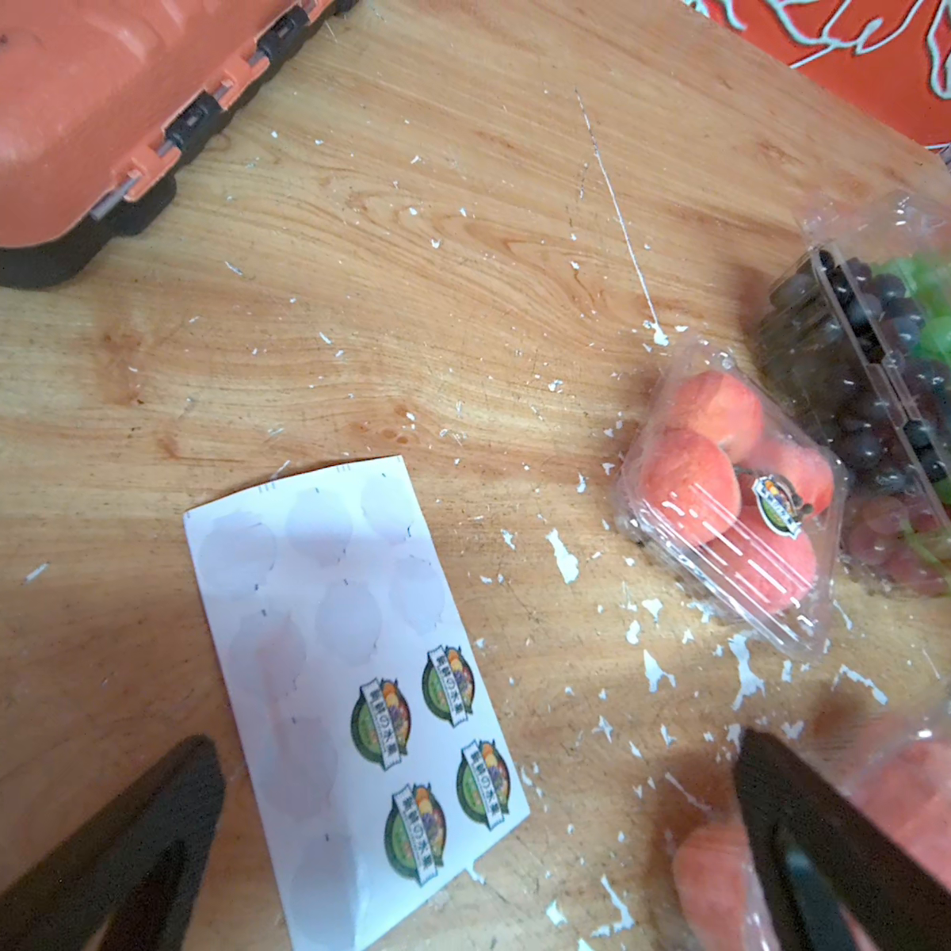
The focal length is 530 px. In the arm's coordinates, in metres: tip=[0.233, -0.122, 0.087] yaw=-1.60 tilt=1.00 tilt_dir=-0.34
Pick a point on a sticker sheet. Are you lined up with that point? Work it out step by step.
Sticker sheet: pixel (330, 658)
Going straight down, the gripper lands at: (366, 753)
Offset right in the image: about -0.013 m
Offset up in the image: about 0.024 m
Image right, in the arm's axes = (cos(yaw), sin(yaw)) = (cos(-1.60), sin(-1.60)) = (-0.029, -1.000)
Image up, in the arm's axes = (-sin(yaw), cos(yaw)) = (1.000, -0.029)
Move = offset right * image right + offset up * image up = -0.013 * (-0.029, -1.000) + 0.024 * (1.000, -0.029) = (0.024, 0.012) m
Target = tip + move = (0.233, -0.122) + (0.024, 0.012) = (0.257, -0.110) m
Distance to move = sqrt(0.024^2 + 0.012^2) = 0.027 m
Lined up (within 0.02 m)? 0.027 >= 0.02, so no
